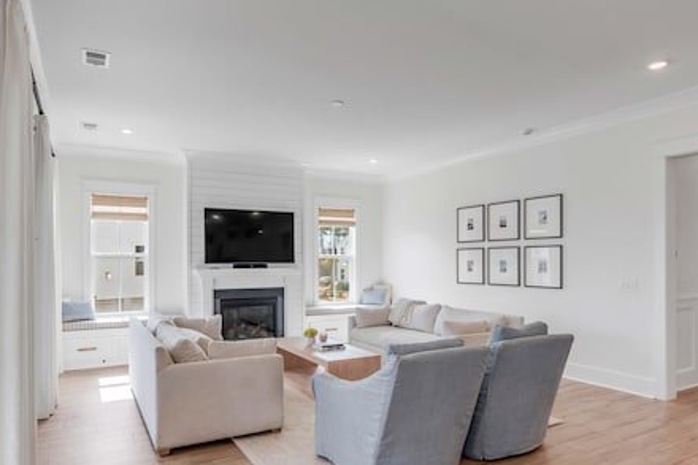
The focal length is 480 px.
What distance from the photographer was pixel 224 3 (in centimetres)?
287

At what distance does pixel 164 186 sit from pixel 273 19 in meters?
4.28

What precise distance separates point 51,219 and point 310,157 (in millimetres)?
3703

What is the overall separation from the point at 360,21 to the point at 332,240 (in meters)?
5.23

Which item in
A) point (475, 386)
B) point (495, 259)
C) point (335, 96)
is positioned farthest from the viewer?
point (495, 259)

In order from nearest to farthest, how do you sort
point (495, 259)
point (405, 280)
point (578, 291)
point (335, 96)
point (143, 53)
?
point (143, 53) → point (335, 96) → point (578, 291) → point (495, 259) → point (405, 280)

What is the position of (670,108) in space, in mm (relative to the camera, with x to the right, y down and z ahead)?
(2951, -1128, 4667)

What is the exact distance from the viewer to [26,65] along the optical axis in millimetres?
2342

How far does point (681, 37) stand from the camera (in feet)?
11.3

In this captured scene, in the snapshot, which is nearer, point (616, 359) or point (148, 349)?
point (148, 349)

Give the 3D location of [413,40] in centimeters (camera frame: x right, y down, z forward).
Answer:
(43, -130, 339)

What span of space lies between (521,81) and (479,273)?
2.99 m

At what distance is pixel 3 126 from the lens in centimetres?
217

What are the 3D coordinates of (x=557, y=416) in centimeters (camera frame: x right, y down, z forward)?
(178, 158, 414)

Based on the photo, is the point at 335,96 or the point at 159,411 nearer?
the point at 159,411

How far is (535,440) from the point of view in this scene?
332 centimetres

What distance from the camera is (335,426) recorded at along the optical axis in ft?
9.73

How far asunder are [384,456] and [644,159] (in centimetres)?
396

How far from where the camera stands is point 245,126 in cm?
537

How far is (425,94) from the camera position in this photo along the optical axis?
14.7 ft

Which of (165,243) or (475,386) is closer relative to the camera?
(475,386)

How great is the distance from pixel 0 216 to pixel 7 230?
0.07m

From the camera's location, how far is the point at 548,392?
129 inches
